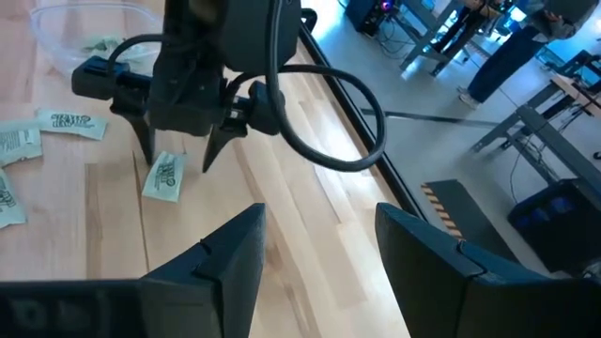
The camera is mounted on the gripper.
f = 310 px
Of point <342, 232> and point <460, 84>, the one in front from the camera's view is point <342, 232>.
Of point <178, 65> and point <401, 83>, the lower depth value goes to point <178, 65>.
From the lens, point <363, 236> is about 0.4 m away.
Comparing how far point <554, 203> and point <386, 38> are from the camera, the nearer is point <554, 203>.
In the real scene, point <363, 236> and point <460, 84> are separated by 4.0 m, point to point.
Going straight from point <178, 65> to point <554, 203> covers 2.6 m.
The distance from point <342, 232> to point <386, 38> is 3.7 m.
